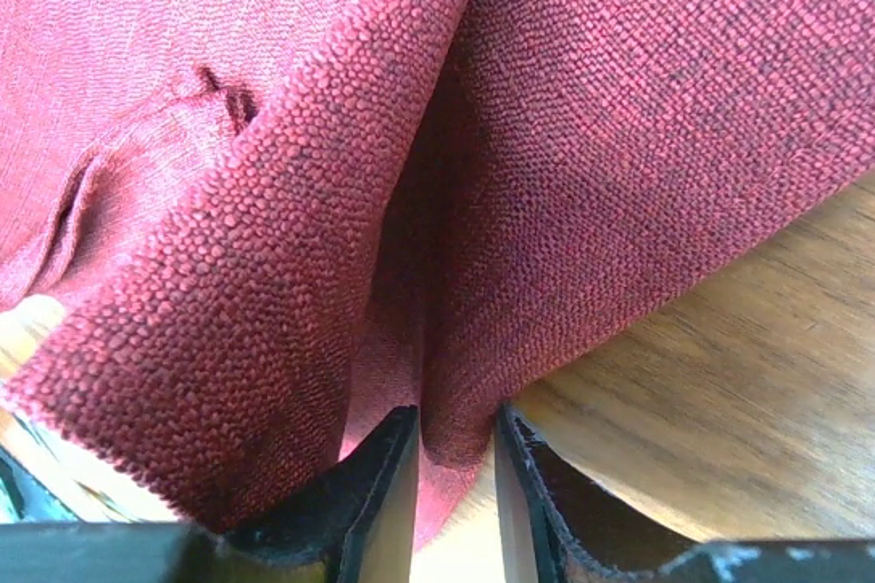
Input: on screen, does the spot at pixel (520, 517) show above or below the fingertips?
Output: Below.
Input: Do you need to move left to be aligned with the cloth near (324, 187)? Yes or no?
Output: Yes.
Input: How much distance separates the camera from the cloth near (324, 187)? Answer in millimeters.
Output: 80 millimeters.
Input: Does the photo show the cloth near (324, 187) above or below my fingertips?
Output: Above.
